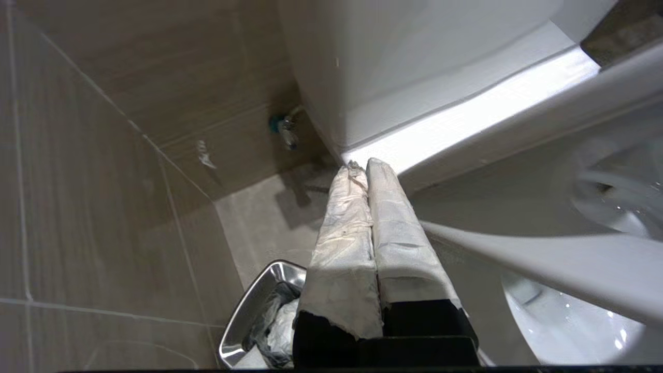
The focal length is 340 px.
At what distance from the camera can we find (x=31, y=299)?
22.7cm

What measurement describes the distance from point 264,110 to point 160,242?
34.8cm

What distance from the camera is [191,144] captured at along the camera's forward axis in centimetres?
67.7

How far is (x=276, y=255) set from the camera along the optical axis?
81.3 centimetres

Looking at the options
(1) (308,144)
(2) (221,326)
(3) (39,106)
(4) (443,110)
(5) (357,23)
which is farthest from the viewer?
(1) (308,144)

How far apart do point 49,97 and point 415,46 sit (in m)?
0.394

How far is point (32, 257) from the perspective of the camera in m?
0.244

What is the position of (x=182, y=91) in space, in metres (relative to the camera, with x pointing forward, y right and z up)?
(0.563, -0.254, 0.173)

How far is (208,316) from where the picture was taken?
534 millimetres

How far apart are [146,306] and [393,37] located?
38.1cm

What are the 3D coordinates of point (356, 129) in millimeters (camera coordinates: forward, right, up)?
(405, 29, 78)

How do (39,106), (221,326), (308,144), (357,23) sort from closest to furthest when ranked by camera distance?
(357,23) → (39,106) → (221,326) → (308,144)

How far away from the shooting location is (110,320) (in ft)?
0.979

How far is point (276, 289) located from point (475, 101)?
1.339 ft

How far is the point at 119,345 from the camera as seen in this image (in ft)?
0.971

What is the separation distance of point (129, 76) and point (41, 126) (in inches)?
7.84

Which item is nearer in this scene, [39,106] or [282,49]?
[39,106]

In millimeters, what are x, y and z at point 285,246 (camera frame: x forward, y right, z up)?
(820, -114, -129)

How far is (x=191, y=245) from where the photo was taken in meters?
0.608

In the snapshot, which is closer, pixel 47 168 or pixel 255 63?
pixel 47 168

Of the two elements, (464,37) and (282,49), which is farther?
(282,49)

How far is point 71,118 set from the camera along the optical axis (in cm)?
38.6

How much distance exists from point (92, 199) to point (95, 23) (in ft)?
0.734
